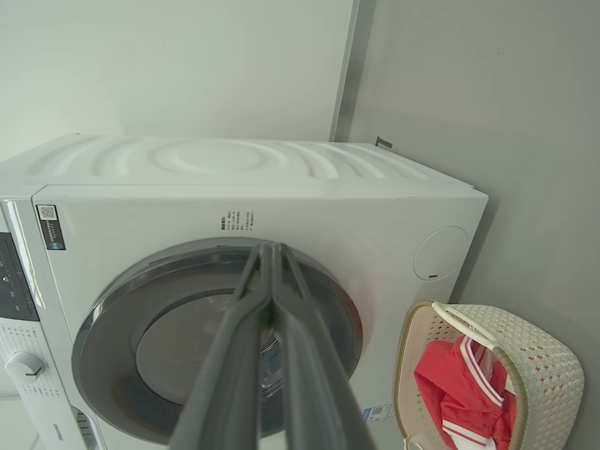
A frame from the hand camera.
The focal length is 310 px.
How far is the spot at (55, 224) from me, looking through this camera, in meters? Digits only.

0.350

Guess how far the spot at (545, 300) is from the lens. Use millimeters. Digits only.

465

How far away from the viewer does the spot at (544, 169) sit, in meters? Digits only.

0.490

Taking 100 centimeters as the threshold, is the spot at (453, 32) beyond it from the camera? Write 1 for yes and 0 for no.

0

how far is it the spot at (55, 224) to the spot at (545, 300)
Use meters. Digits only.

0.674

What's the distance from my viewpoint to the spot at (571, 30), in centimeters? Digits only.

46.6

